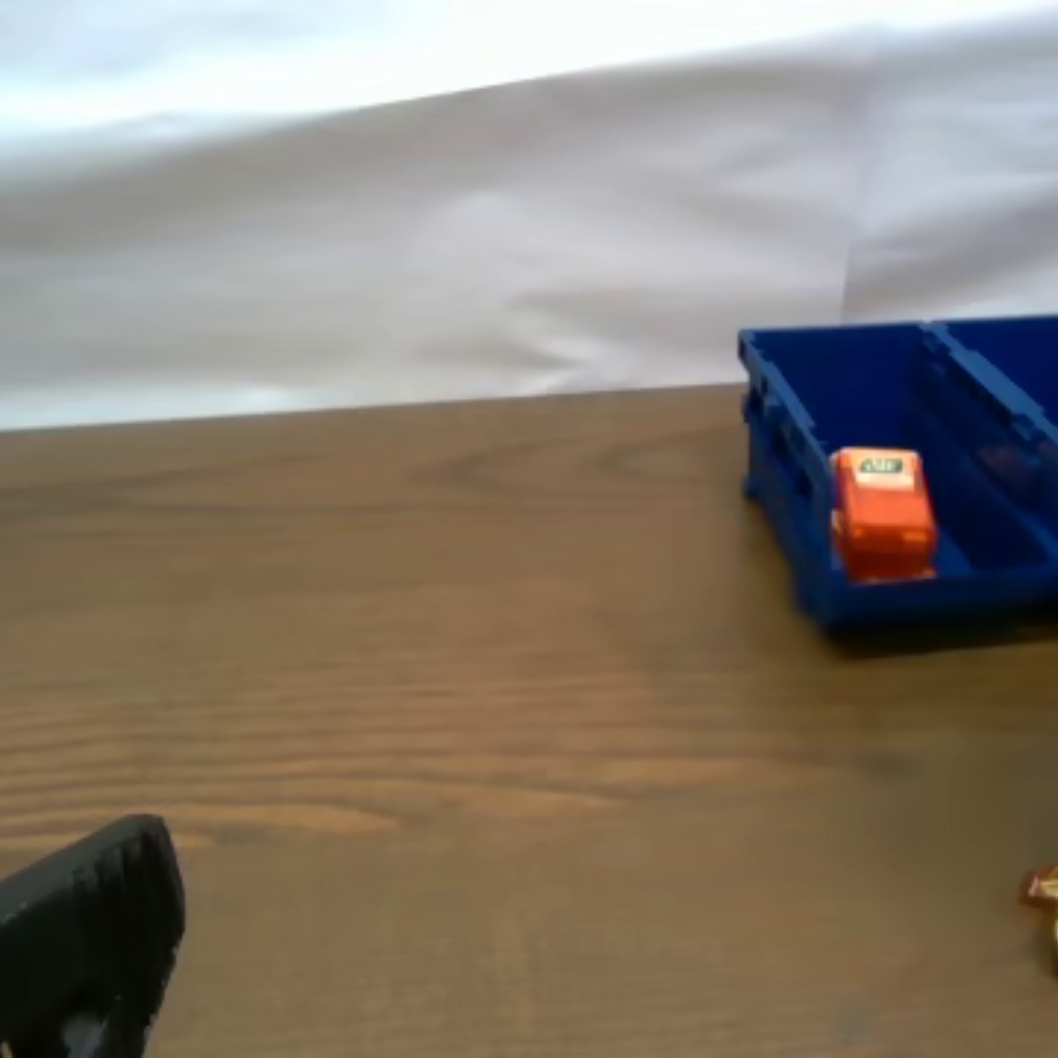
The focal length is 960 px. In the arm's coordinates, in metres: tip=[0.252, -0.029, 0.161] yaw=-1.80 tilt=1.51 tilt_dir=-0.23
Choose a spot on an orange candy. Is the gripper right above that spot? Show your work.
Orange candy: at (877, 509)
Where the gripper would land: below the image
Gap right in the image ≈ 0.090 m
Gap up in the image ≈ 0.297 m
Image right, in the arm's axes = (cos(yaw), sin(yaw)) = (cos(-1.80), sin(-1.80)) = (-0.227, -0.974)
Image up, in the arm's axes = (-sin(yaw), cos(yaw)) = (0.974, -0.227)
Move = gap right × image right + gap up × image up = 0.090 × (-0.227, -0.974) + 0.297 × (0.974, -0.227) = (0.269, -0.155) m
Goal = tip + move = (0.252, -0.029) + (0.269, -0.155) = (0.521, -0.184) m
Distance to move = √(0.269² + (-0.155)²) = 0.310 m
Lined up (within 0.02 m)? 0.310 ≥ 0.02, so no
